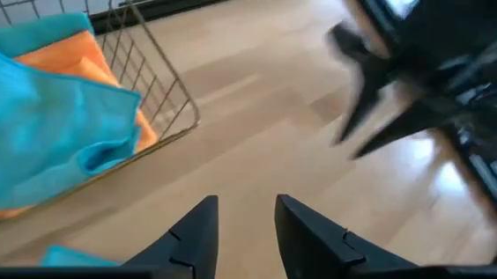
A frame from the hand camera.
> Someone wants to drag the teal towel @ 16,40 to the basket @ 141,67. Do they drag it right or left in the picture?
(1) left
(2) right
(2) right
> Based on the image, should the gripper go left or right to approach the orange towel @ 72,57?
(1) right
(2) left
(2) left
